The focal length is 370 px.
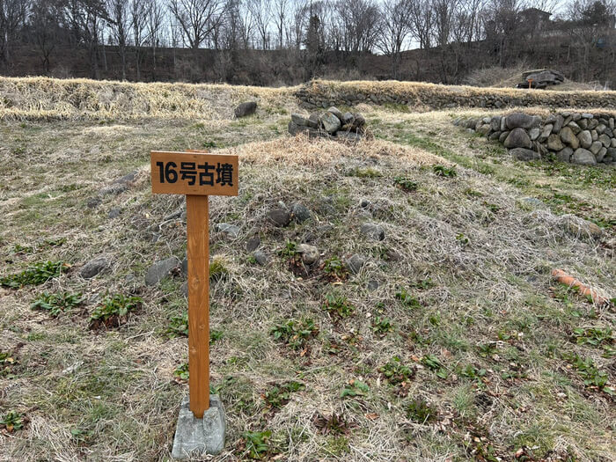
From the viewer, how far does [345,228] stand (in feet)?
14.5

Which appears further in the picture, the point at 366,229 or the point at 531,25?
the point at 531,25

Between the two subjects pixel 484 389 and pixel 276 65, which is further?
pixel 276 65

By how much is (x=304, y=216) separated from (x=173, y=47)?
1486 inches

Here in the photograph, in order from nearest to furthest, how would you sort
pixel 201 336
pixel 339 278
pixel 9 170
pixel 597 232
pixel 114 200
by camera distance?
pixel 201 336
pixel 339 278
pixel 597 232
pixel 114 200
pixel 9 170

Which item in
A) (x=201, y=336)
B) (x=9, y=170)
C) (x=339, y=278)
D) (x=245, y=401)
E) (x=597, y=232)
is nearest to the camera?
(x=201, y=336)

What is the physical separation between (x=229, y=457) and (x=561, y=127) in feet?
34.3

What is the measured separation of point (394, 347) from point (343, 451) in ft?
3.48

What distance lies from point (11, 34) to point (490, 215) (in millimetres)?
37570

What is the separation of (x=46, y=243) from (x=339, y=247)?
392cm

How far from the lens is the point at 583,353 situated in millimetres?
3012

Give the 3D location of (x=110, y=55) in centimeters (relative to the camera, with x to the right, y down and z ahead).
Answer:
(-1802, -1597, 3403)

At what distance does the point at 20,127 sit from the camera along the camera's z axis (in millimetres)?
10773

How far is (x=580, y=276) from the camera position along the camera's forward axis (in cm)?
401

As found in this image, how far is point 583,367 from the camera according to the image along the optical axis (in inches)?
112

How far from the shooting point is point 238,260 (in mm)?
4012

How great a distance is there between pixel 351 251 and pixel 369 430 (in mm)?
2081

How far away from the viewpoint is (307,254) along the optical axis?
4.00m

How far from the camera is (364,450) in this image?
7.20 feet

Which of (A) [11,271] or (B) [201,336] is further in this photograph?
(A) [11,271]

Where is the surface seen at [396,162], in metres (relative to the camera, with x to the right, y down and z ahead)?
(1.49, -1.16, 6.29)

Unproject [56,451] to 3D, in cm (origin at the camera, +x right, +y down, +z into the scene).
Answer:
(-145, 128, 215)

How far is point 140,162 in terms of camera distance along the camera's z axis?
8539mm
